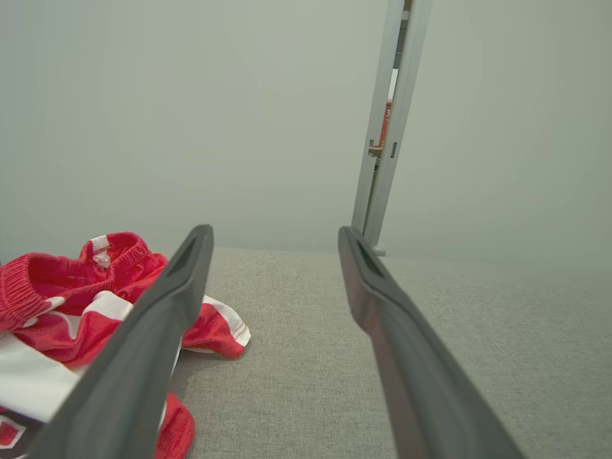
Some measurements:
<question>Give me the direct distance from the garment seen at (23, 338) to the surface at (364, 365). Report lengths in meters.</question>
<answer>around 0.266 m</answer>
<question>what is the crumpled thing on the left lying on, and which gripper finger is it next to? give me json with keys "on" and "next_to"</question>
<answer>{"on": "grey textured surface", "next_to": "left gripper finger"}</answer>
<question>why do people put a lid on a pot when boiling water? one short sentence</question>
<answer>it traps the heat so the water boils faster.</answer>
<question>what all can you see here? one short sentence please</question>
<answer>a crumpled red and white striped garment, a grey textured surface, pale panels with a metal-edged gap between them, and two gripper fingers.</answer>
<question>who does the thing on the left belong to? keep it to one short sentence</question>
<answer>there's no way to tell from the photo who owns it.</answer>
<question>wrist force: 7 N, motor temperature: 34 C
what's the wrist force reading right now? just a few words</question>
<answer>7 N</answer>
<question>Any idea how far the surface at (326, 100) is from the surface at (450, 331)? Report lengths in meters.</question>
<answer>around 0.512 m</answer>
